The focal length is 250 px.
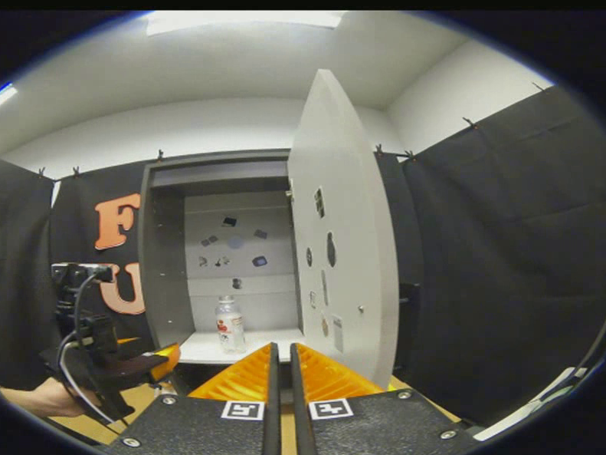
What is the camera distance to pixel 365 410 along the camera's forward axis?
0.185 feet

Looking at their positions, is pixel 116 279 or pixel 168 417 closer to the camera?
pixel 168 417

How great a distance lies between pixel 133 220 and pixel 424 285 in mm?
1462

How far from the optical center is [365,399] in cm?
6.3

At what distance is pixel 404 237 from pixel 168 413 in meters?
1.36

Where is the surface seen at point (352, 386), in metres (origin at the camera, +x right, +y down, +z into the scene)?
(0.023, 0.074, 0.081)

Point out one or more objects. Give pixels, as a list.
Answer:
- door [342,276]
- bottle [229,334]

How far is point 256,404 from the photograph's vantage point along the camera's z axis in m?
0.06

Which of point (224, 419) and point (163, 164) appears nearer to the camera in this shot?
point (224, 419)

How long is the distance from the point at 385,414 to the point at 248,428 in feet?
0.14

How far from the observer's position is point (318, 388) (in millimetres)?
82

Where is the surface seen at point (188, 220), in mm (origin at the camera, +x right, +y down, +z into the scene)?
(-408, -35, 807)

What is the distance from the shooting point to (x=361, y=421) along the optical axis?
51mm

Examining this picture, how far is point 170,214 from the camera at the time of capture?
681mm

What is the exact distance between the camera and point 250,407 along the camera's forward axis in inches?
2.32

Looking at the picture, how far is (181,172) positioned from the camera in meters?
0.59

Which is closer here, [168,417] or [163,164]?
[168,417]

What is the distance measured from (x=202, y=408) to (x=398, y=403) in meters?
0.07
